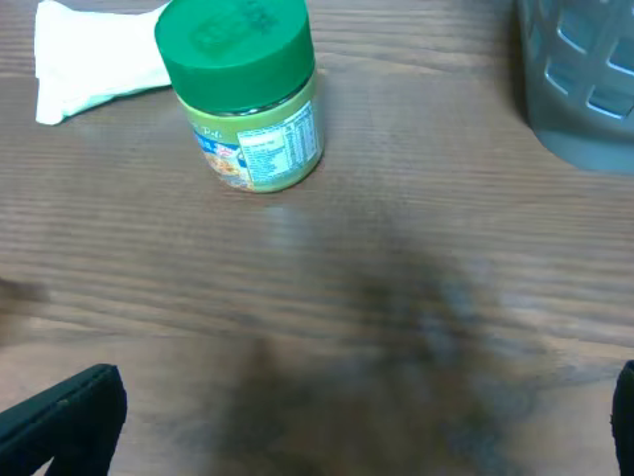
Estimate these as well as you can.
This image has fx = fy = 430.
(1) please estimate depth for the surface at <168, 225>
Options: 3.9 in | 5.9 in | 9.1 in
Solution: 9.1 in
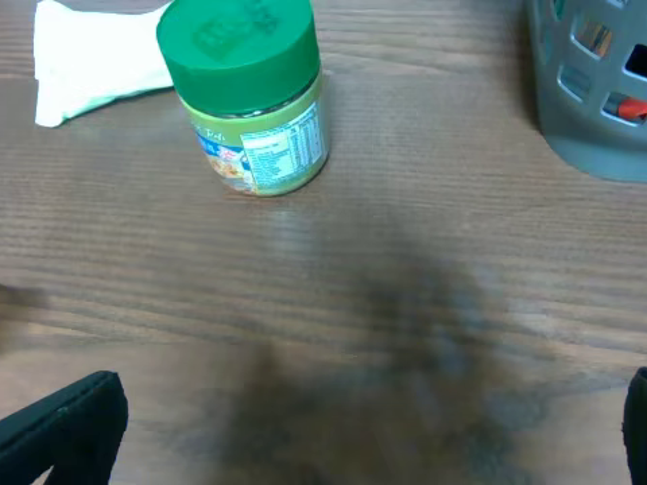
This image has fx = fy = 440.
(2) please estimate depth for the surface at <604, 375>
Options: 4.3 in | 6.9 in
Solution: 6.9 in
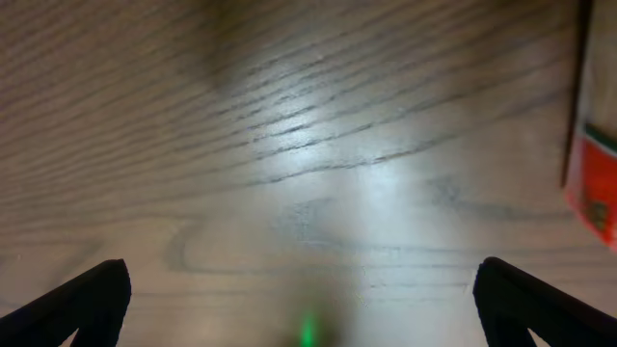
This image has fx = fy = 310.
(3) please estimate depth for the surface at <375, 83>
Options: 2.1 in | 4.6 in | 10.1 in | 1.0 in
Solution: 4.6 in
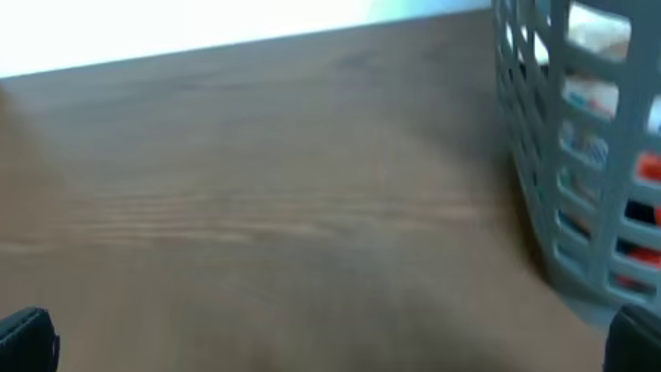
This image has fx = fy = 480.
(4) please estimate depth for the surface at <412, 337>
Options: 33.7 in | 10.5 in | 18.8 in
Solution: 10.5 in
